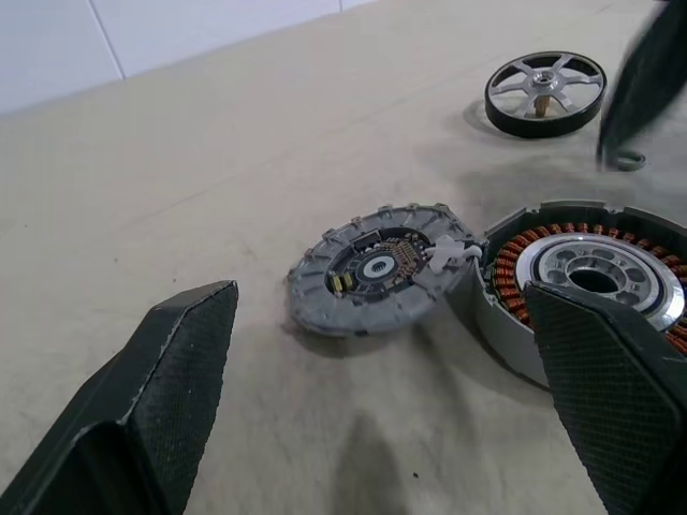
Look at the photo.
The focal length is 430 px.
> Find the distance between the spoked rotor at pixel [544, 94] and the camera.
Maybe 26.9cm.
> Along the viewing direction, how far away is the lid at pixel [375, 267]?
Approximately 18.0cm.
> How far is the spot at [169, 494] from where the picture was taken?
Approximately 6.3cm.
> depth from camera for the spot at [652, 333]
About 6.9cm from the camera.
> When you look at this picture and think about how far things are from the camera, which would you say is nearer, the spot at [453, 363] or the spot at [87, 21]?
The spot at [453, 363] is nearer the lens.
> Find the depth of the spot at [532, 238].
17.0cm from the camera.
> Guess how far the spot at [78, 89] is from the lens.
It's about 50.0cm away.
